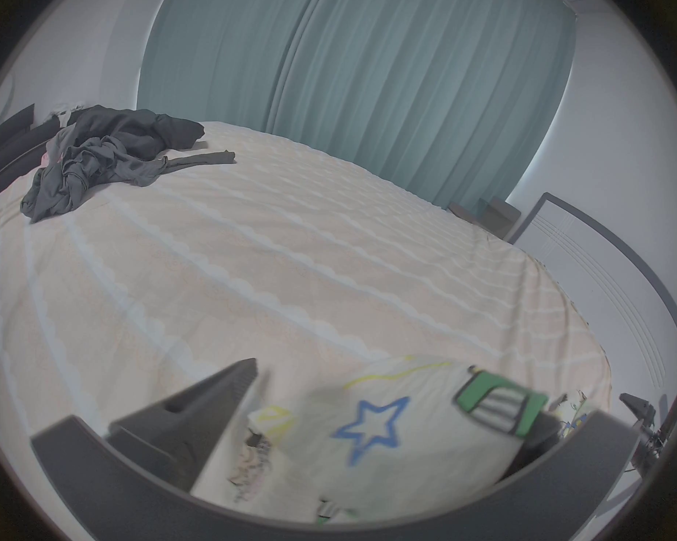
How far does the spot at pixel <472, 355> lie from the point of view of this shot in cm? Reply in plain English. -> The estimated depth of the spot at pixel <472, 355> from the camera is 19.7 centimetres.
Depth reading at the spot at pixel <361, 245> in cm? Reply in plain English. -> In this image, the depth of the spot at pixel <361, 245> is roughly 29.3 centimetres.
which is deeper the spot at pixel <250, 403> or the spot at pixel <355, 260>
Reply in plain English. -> For the spot at pixel <250, 403> versus the spot at pixel <355, 260>, the deeper object is the spot at pixel <355, 260>.
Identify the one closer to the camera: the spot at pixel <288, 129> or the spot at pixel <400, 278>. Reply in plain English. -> Comparing how far the spot at pixel <288, 129> and the spot at pixel <400, 278> are from the camera, the nearer is the spot at pixel <400, 278>.
